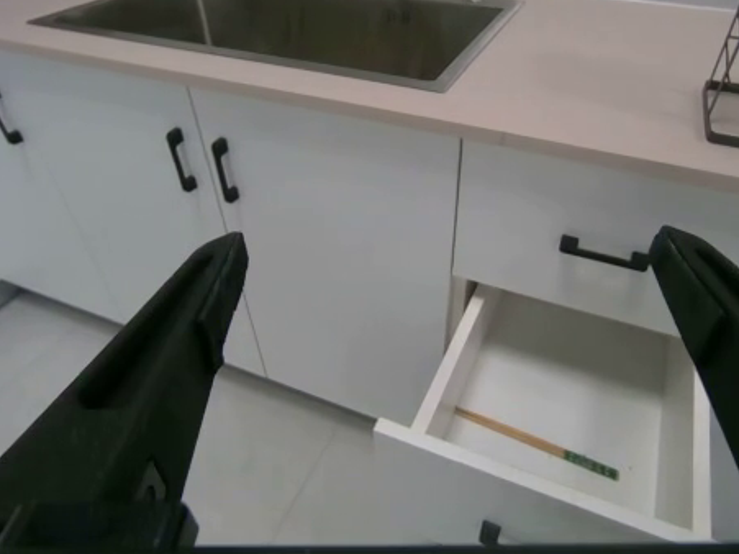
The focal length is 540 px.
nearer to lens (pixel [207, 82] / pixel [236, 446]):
pixel [207, 82]
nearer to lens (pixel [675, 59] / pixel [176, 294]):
pixel [176, 294]
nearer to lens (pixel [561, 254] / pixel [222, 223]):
pixel [561, 254]
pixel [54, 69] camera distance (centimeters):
83.6
